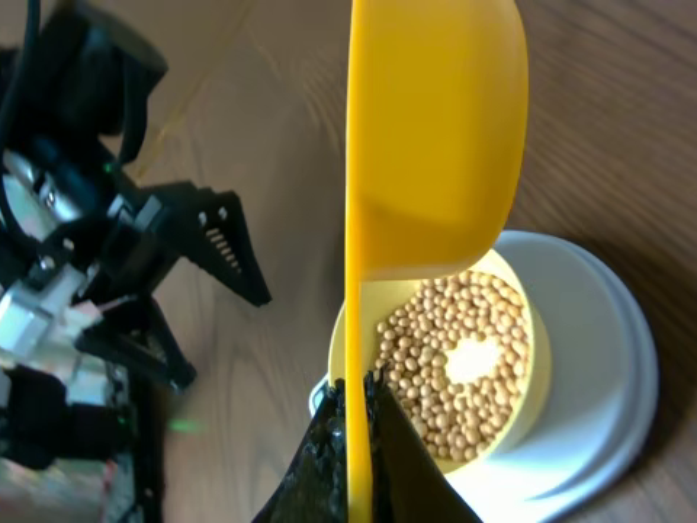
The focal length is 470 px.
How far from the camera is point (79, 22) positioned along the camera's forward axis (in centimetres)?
26.8

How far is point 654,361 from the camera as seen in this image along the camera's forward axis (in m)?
0.216

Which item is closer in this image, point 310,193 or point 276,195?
point 310,193

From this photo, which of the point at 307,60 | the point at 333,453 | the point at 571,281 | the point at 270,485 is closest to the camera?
the point at 333,453

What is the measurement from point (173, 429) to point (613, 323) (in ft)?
1.555

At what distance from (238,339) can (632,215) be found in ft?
1.231

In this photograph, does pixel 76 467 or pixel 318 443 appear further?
pixel 76 467

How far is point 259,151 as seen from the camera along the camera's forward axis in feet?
1.989

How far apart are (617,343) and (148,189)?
265 mm

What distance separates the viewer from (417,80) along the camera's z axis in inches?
3.63

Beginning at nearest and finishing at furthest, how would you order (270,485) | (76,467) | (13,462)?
(270,485) → (13,462) → (76,467)

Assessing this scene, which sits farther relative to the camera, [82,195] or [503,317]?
[82,195]

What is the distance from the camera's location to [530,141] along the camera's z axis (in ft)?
1.055

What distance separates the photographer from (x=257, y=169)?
594mm

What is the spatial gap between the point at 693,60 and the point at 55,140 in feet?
1.270

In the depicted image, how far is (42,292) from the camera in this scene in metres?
0.234

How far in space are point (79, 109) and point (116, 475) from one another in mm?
420

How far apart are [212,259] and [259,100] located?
0.445 meters

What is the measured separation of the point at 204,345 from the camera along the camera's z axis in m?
0.542

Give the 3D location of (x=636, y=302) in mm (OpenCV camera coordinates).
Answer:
(140, 20, 228)

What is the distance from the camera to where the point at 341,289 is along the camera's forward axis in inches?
16.00

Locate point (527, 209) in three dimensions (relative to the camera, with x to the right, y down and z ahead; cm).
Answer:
(11.7, -3.4, 30.6)

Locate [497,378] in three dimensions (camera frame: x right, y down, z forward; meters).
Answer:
(0.074, 0.058, 0.235)
